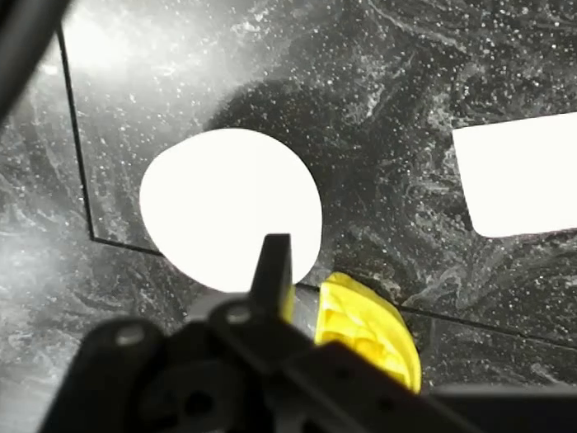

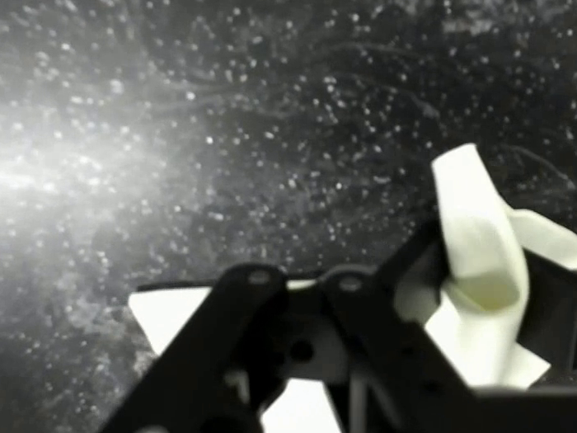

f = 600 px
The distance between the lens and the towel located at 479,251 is 0.144 meters.
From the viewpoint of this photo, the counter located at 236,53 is 0.142 meters away.
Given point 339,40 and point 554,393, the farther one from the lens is point 339,40.
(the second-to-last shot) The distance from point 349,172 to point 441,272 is 0.098 meters.
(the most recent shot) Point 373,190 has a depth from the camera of 0.155 meters.
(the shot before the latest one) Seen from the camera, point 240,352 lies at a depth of 0.107 meters.
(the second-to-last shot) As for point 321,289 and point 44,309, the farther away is point 44,309.
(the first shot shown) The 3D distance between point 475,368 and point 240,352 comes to 0.388 meters.
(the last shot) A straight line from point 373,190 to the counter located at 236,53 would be 0.048 meters long.
